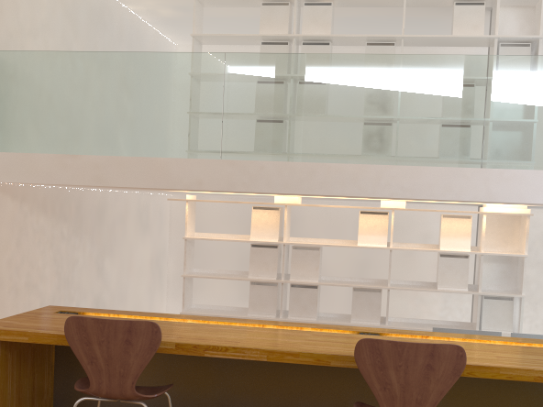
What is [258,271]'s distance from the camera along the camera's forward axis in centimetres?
702

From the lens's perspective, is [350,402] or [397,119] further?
[397,119]

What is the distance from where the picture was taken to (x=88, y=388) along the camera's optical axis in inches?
127

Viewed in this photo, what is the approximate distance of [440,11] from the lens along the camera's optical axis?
8.96 metres

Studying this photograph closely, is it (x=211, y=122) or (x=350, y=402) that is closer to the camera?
(x=350, y=402)

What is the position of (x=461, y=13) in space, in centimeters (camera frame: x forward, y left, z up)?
(681, -154, 154)

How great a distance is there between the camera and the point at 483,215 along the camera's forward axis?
6690mm

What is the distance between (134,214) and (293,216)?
235 centimetres

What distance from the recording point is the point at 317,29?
697cm

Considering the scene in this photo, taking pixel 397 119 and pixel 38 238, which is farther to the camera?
pixel 38 238

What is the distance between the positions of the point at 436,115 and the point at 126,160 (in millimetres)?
2209

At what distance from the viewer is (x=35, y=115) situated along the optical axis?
20.1 ft

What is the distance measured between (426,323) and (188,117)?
2795 mm

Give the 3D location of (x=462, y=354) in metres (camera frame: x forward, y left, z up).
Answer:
(2.84, -0.67, -0.53)

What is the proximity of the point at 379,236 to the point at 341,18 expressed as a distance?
3.52 m

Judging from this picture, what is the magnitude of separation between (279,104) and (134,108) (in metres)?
1.07

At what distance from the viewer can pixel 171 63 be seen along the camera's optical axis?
596cm

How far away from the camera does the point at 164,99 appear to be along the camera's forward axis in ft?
19.6

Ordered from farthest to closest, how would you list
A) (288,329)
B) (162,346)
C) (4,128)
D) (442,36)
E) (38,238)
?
(38,238)
(442,36)
(4,128)
(288,329)
(162,346)

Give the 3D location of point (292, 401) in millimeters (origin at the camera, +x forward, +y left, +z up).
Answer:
(3793, -98, -938)

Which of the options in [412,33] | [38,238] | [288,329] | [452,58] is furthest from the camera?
[412,33]

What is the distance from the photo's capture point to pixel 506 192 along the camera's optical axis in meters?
5.50

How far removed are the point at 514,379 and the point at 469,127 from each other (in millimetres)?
2973
